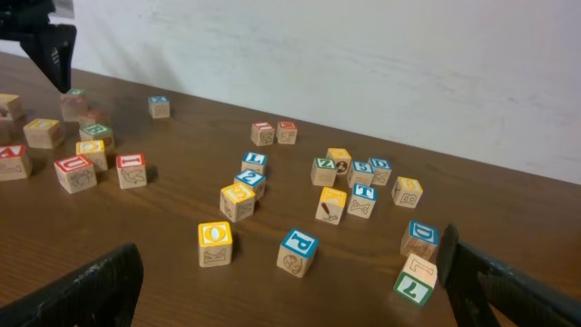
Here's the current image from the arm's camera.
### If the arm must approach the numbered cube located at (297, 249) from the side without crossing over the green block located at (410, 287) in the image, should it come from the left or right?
left

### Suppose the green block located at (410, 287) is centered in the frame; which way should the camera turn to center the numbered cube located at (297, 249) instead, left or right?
left

